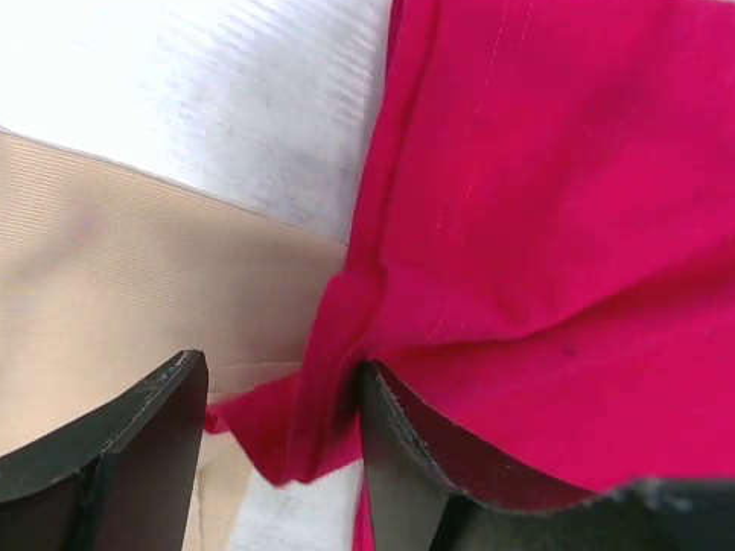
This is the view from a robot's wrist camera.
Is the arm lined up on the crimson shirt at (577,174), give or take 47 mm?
no

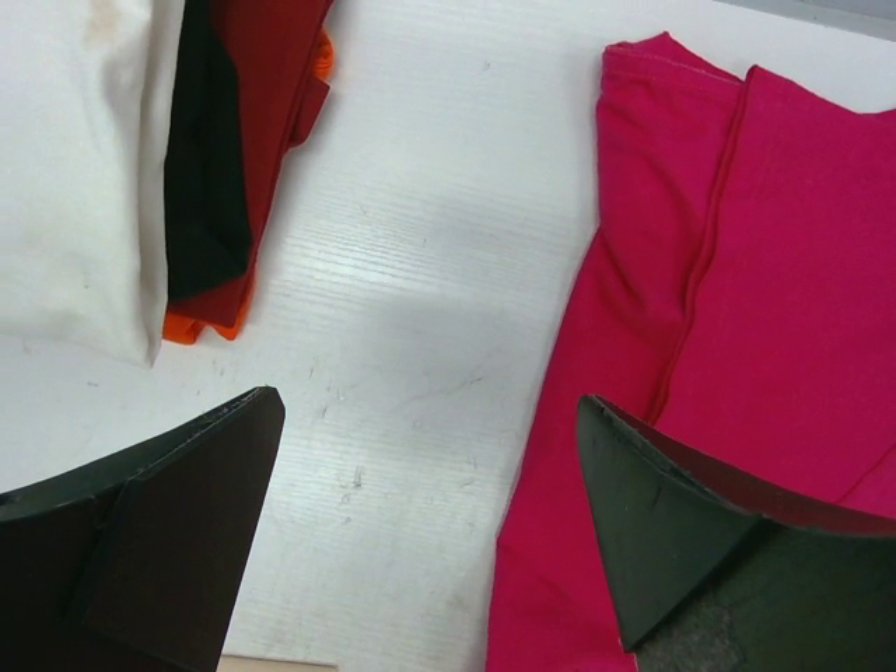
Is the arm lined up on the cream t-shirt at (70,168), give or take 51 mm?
no

